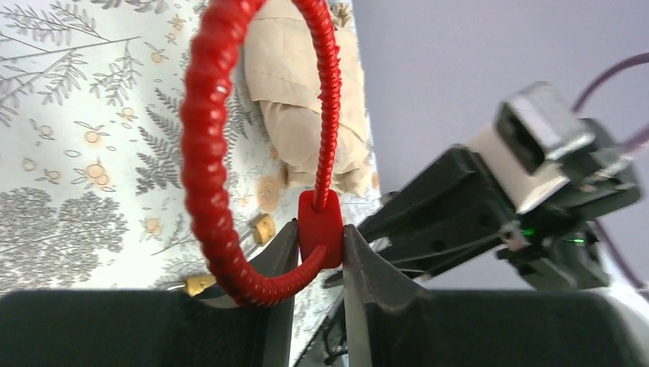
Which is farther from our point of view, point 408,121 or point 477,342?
point 408,121

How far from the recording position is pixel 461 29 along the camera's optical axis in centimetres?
62.0

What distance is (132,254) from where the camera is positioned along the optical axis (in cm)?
25.5

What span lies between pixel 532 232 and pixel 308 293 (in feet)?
1.009

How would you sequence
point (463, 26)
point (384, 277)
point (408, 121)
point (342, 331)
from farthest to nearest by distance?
point (408, 121)
point (463, 26)
point (342, 331)
point (384, 277)

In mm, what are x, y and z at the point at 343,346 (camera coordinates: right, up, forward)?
(28, -258, 530)

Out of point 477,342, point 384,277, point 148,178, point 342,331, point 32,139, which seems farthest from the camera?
point 342,331

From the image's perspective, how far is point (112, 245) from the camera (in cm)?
24.2

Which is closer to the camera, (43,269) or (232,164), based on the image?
(43,269)

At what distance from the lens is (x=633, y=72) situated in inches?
21.18

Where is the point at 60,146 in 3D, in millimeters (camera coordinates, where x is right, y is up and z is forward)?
(-174, 27, 214)

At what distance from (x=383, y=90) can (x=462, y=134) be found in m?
0.195

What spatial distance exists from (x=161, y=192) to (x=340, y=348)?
39.1 cm

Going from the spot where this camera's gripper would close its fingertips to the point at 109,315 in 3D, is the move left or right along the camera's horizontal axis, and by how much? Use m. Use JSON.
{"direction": "left", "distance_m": 0.019}

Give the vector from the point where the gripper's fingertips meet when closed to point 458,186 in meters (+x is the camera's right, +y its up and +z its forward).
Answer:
(0.091, 0.019, 0.069)

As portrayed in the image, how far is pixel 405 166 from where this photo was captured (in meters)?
0.776

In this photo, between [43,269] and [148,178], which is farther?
[148,178]

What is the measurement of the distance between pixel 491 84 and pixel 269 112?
19.12 inches

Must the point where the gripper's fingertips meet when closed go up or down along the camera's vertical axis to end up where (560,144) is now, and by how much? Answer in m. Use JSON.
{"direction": "up", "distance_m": 0.040}

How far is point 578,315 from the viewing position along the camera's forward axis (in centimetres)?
3.3

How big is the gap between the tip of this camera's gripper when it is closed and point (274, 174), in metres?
0.274

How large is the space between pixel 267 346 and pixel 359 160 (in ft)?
1.371

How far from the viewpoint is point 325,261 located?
0.125 m

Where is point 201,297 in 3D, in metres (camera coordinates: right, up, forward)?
(-0.026, -0.023, 0.069)

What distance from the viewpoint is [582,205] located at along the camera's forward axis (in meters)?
0.248

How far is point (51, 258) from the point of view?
0.209m

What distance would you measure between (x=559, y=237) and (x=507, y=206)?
0.112m
